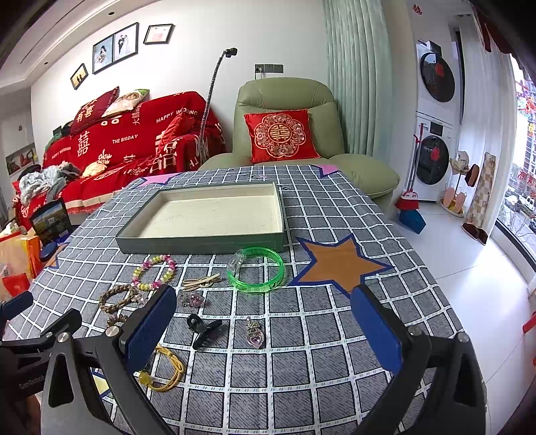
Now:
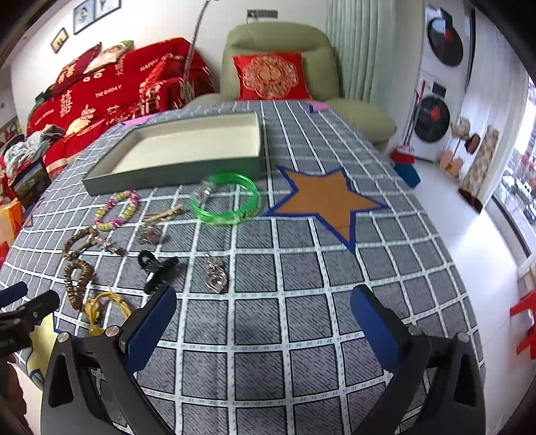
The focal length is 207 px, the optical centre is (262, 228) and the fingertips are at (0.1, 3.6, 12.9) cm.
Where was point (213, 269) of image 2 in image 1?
[252, 330]
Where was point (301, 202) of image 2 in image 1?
[319, 271]
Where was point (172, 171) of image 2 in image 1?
[205, 242]
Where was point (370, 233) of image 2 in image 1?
[377, 292]
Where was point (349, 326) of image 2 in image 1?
[361, 367]
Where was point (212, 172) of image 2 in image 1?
[243, 245]
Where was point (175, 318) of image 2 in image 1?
[221, 369]
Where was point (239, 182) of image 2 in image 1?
[266, 255]
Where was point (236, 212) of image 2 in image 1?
[266, 283]
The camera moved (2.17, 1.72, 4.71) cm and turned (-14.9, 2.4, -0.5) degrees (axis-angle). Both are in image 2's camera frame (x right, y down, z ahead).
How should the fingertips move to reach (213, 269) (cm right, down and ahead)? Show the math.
Match in image 1: (252, 330)
Lens distortion: small
With the camera's turn undone = (252, 330) rotated by (14.9, -2.4, 0.5) degrees = (244, 270)
Disparity in x = 244 - 213 = 31 px
Pixels from centre = 244 - 262 = -18 px
Depth = (focal length * move right - pixels from centre * move ahead) / disparity = (207 * 2.17 - (-18) * 4.71) / 31 = (449.19 - (-84.78)) / 31 = 533.97 / 31 = 17.2 cm
Right of the camera ~ -4.3 cm
Down from the camera ~ 3.5 cm
Offset = (right, down, depth) - fingertips = (-4.3, 3.5, 17.2) - (0.1, 3.6, 12.9) = (-4.4, -0.1, 4.3) cm
Between the fingers? no
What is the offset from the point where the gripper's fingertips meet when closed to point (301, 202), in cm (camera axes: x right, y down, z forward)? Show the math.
Match in image 1: (319, 271)
Lens distortion: too large to triangulate
Depth ~ 23.1 cm
Right of the camera = (x - centre x) * depth / focal length = (301 - 262) * 23.1 / 207 = 4.4 cm
Down from the camera = (y - centre y) * depth / focal length = (202 - 228) * 23.1 / 207 = -2.9 cm
Offset = (right, down, depth) - fingertips = (4.4, -2.9, 23.1) - (0.1, 3.6, 12.9) = (4.3, -6.5, 10.2) cm
Between the fingers? no
